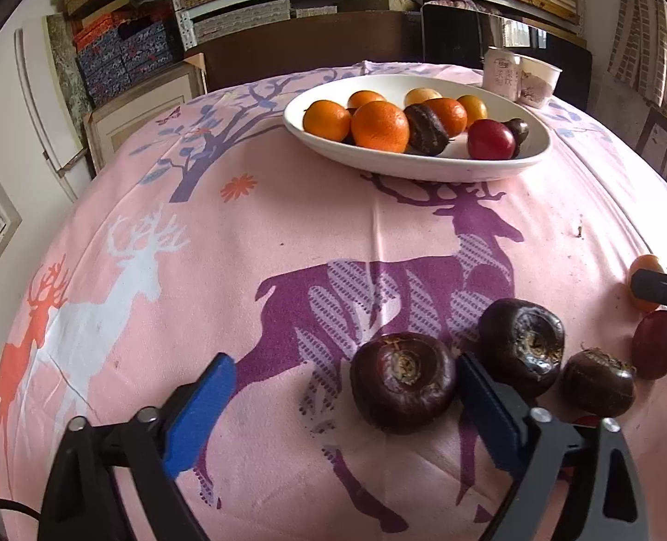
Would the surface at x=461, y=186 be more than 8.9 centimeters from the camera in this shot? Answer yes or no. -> yes
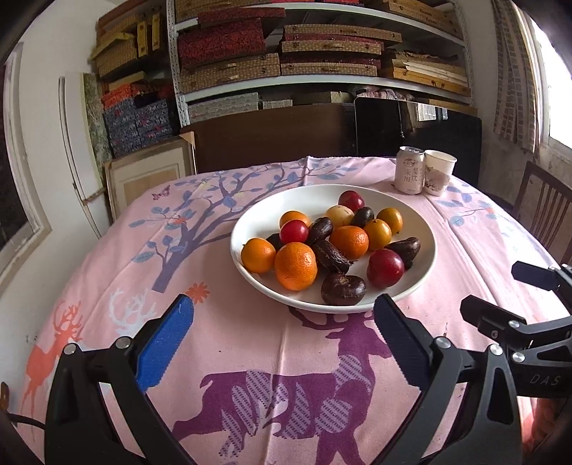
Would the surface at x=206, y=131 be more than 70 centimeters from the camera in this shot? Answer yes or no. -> yes
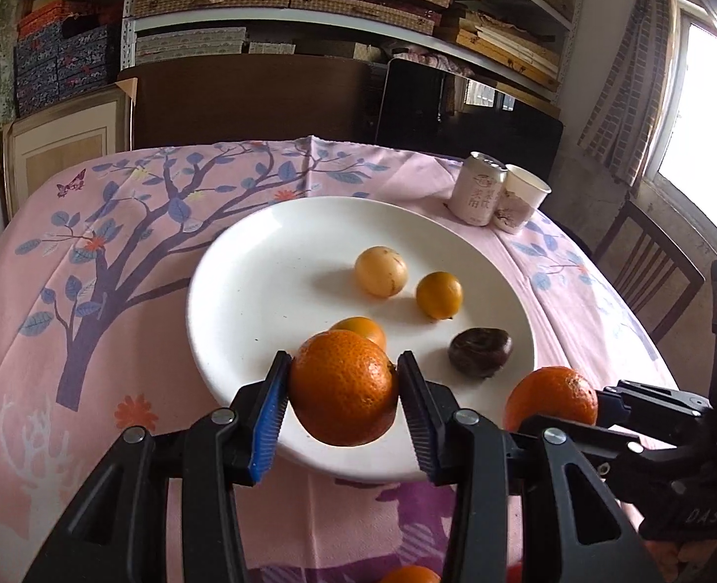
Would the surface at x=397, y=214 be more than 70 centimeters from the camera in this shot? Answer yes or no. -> no
